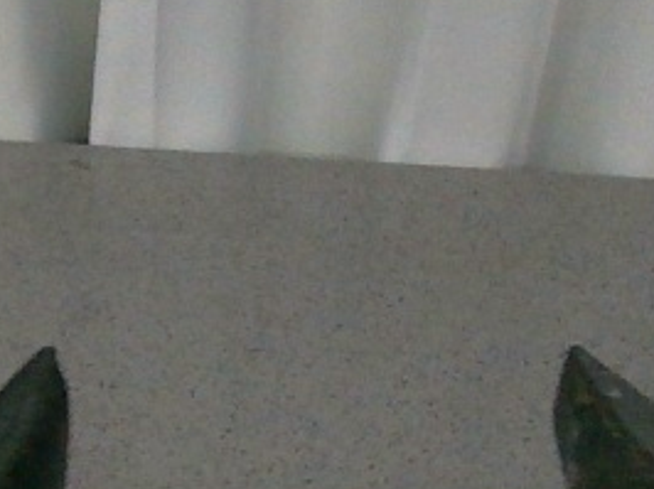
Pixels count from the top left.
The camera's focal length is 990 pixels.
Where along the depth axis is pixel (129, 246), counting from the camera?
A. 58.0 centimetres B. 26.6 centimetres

A

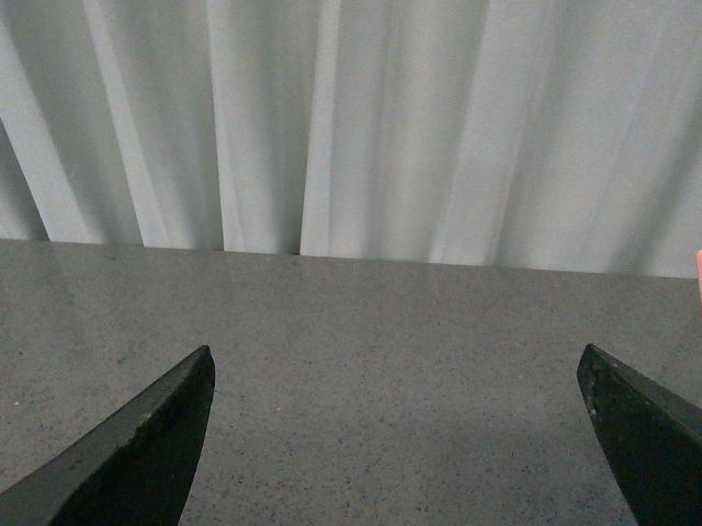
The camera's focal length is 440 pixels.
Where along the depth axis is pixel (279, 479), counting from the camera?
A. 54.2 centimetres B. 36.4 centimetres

B

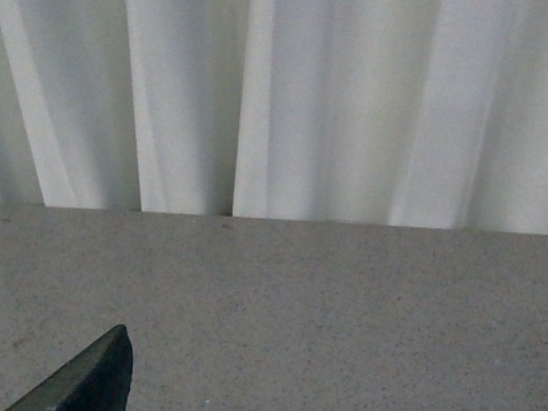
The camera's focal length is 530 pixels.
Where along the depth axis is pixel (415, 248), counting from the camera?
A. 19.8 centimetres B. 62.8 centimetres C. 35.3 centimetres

B

